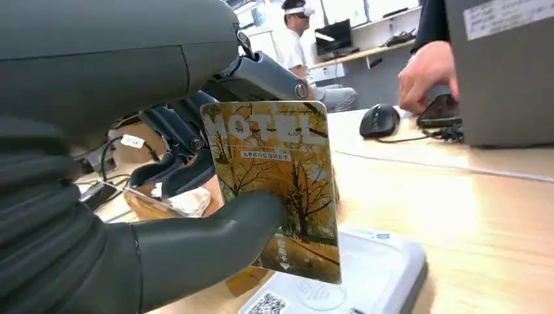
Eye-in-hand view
Estimate depth: the point at x=295, y=281.
19.1 cm.
So how far is the point at x=240, y=280 from the point at x=295, y=281?
6.3 cm.
What distance separates the point at x=240, y=280 from the camera?
23.3 cm.
